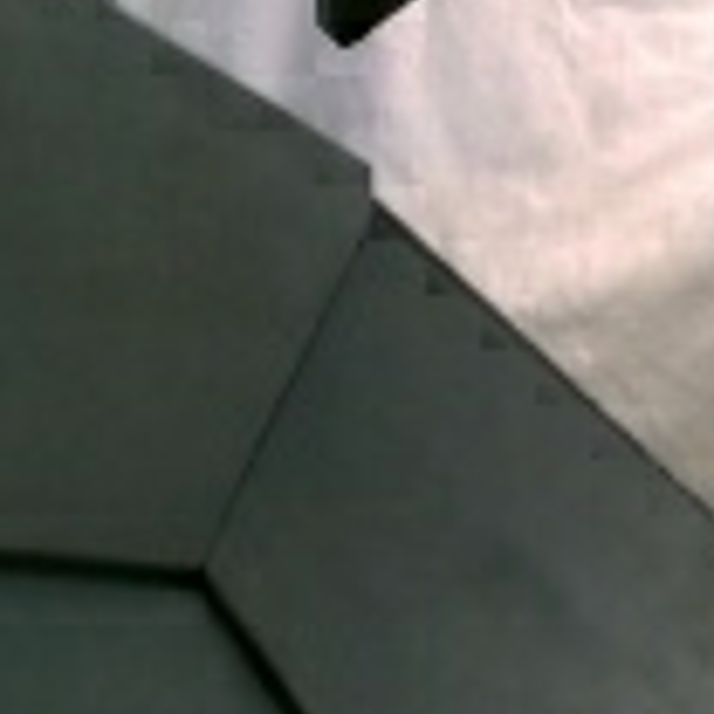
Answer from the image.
Prompt: What's the 3D distance the point at 346,284 to the point at 298,655? Reply in plain English.
Response: The point at 346,284 and the point at 298,655 are 8 in apart.

Prompt: What is the distance between the camera and the point at 298,655? Reply in plain English.
Response: The point at 298,655 has a depth from the camera of 19 in.

Prompt: Tell me whether the point at 346,284 is closer to the camera than the point at 490,628.
Response: nope

Prompt: how far between the point at 696,703 and the point at 456,532
Reply in plain English.
Response: From the point at 696,703 to the point at 456,532 it is 5 in.

Prompt: So how far away from us is the point at 99,518 in this picture? Reply in plain English.
Response: As far as I can tell, the point at 99,518 is 19 in from the camera.

Prompt: How much farther from the viewer is the point at 181,236 than the point at 696,703? Reply in plain English.
Response: The extra depth of the point at 181,236 over the point at 696,703 is 4 in.

Prompt: What's the z-distance of the point at 456,532 from the camera? Reply in plain English.
Response: The distance between the lens and the point at 456,532 is 21 in.

Prompt: How far do you reckon the point at 99,518 is from the point at 490,628? Reply in plain English.
Response: distance from the point at 99,518 to the point at 490,628 is roughly 7 in

